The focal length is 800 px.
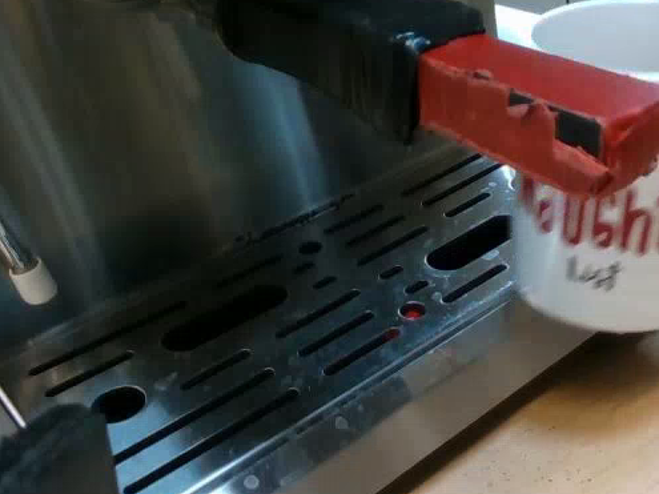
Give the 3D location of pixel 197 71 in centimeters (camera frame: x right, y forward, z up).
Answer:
(-5.2, 33.0, 7.0)

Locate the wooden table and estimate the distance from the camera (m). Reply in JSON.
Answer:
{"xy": [574, 472], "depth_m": 0.314}

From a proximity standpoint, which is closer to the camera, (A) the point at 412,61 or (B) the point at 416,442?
(A) the point at 412,61

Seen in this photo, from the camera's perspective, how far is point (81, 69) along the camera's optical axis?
300mm

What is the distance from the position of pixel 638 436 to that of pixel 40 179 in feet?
0.837

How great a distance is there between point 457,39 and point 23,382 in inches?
8.53

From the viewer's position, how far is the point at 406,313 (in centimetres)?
32.5

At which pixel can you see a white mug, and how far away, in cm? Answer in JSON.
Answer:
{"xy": [641, 205], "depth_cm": 27.0}

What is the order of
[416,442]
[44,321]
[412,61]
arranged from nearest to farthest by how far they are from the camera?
[412,61]
[416,442]
[44,321]

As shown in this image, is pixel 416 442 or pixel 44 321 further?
pixel 44 321

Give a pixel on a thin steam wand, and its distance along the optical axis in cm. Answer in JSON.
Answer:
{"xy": [1, 245], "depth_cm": 29.8}

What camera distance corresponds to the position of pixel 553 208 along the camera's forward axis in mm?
287

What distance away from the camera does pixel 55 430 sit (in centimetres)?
10.8

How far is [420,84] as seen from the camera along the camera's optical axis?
0.165m

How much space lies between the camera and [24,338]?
32.3 centimetres

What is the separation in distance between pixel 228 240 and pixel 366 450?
0.134 meters

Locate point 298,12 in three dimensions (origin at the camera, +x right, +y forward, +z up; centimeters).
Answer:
(-0.7, 18.9, 5.4)

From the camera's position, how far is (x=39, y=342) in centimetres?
32.3

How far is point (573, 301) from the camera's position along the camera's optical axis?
0.994ft

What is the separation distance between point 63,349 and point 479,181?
0.210m
